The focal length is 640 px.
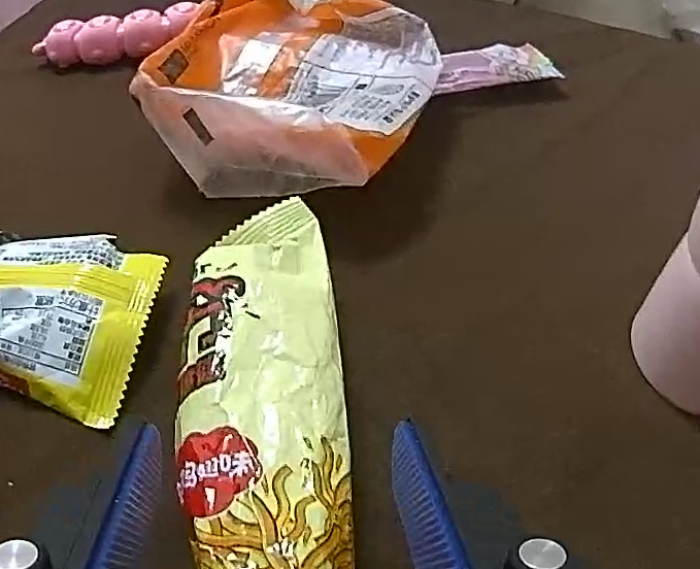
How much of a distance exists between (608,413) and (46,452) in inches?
6.86

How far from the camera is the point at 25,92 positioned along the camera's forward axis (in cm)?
31.9

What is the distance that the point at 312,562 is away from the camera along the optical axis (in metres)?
0.127

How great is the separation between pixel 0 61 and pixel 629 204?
0.375m

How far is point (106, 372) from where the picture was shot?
7.20 inches

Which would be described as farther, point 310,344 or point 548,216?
point 548,216

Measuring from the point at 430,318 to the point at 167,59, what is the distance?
0.157 m

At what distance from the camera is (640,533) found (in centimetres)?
16.1

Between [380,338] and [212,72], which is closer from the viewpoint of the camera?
[380,338]

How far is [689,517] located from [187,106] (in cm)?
22.0

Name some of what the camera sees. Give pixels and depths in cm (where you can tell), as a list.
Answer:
- orange bag (286, 89)
- noodle bag (270, 470): 14.1 cm
- yellow packet (7, 321): 18.7 cm

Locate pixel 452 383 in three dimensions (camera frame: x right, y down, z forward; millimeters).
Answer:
(32, 31, 196)

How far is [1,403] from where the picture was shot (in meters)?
0.181

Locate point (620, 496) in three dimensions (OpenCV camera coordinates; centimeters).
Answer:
(8.1, 6.2, 16.9)

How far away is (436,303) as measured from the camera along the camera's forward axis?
0.219m

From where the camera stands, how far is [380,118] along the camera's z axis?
238 mm

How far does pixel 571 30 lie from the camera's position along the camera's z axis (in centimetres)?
38.6

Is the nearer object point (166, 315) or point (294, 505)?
point (294, 505)
